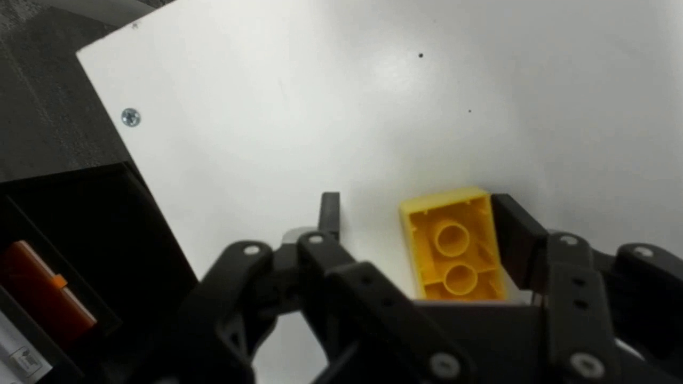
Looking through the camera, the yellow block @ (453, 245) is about sixteen centimetres away.
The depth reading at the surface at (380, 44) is sixteen centimetres.
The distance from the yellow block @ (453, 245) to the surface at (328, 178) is six centimetres.
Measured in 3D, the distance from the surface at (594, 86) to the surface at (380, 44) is nine centimetres.
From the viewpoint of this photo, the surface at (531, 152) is seventeen centimetres away.
